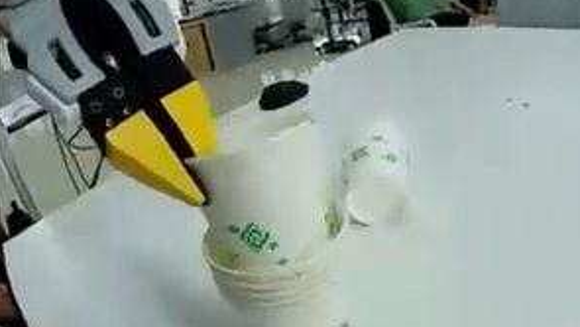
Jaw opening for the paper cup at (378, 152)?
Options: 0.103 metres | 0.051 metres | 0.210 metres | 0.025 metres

0.051 metres

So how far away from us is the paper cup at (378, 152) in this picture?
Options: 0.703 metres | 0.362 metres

0.362 metres

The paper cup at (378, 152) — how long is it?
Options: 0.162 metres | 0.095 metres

0.095 metres

